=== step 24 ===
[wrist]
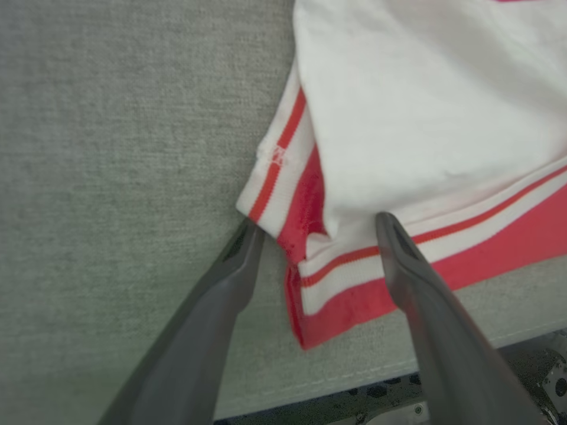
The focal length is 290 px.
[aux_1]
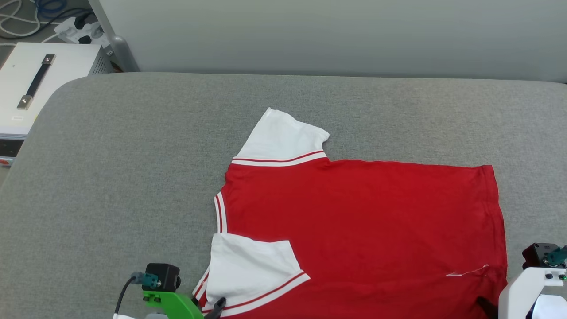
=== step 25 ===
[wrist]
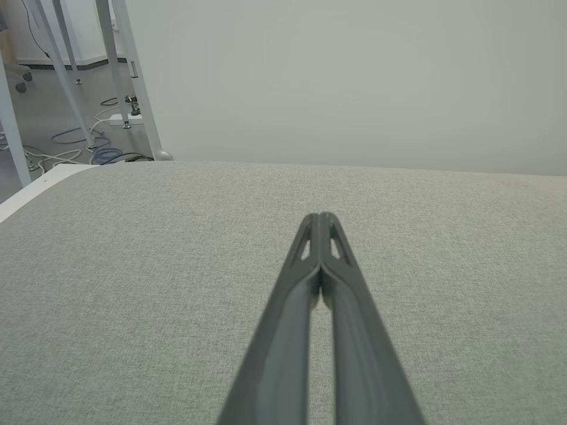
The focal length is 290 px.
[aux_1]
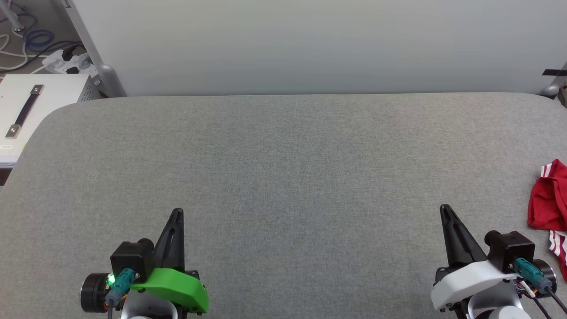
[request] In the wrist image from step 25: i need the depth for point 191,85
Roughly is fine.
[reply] 65 centimeters
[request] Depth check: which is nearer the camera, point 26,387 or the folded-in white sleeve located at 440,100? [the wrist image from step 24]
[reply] Point 26,387
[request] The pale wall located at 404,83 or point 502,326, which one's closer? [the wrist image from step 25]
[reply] Point 502,326
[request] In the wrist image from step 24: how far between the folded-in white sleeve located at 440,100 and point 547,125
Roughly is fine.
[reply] 6 centimeters
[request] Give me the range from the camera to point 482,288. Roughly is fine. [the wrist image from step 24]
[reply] 13 centimeters
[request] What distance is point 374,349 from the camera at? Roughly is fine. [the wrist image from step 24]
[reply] 11 centimeters
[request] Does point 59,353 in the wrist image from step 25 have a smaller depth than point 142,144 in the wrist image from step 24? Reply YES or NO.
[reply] NO
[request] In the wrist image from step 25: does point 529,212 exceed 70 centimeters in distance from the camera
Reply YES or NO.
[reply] NO
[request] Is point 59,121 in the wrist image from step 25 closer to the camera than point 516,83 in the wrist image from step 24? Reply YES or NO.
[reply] NO
